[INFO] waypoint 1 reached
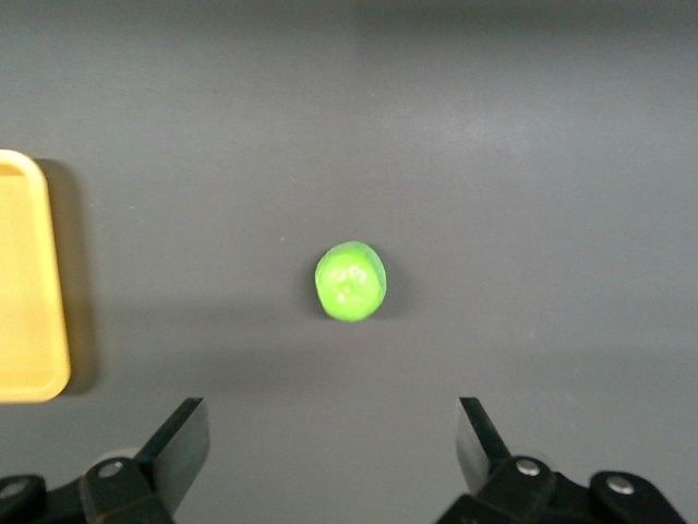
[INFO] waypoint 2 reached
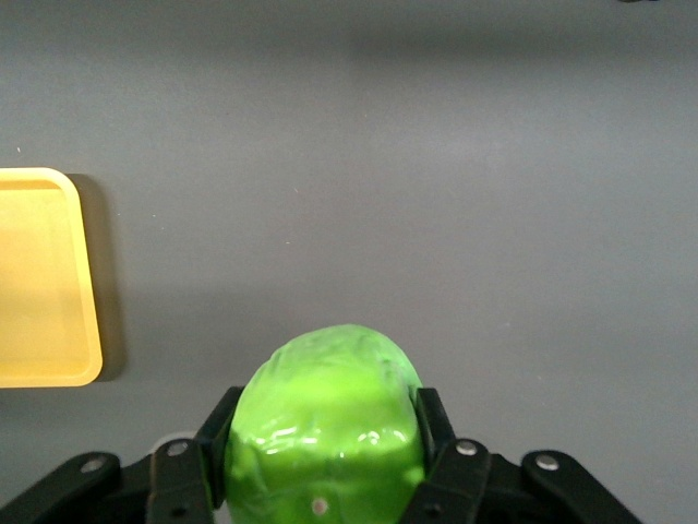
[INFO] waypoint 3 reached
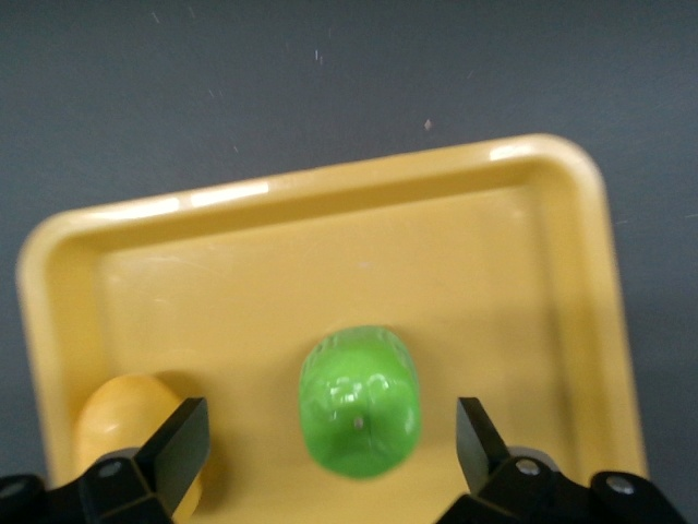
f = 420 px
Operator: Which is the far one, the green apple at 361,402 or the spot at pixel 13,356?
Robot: The spot at pixel 13,356
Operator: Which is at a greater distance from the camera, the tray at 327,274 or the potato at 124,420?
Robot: The tray
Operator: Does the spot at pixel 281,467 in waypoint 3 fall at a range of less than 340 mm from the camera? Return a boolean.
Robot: True
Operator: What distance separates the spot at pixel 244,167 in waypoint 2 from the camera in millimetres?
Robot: Around 497 mm
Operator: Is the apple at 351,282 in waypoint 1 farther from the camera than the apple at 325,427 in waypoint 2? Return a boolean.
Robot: True
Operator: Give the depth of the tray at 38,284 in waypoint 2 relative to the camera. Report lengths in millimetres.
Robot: Around 523 mm
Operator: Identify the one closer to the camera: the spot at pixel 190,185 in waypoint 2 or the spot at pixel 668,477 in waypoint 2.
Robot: The spot at pixel 190,185 in waypoint 2
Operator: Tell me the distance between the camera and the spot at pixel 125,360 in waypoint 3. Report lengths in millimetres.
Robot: Around 264 mm
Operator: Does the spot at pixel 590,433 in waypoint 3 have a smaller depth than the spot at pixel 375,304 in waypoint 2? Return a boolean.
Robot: True
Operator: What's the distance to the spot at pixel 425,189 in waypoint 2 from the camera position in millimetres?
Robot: Around 502 mm
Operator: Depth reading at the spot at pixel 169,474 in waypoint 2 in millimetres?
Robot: Around 102 mm
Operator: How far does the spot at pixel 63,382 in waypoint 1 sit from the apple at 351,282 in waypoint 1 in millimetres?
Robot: Around 337 mm
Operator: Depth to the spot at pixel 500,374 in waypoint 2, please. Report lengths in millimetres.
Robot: Around 548 mm
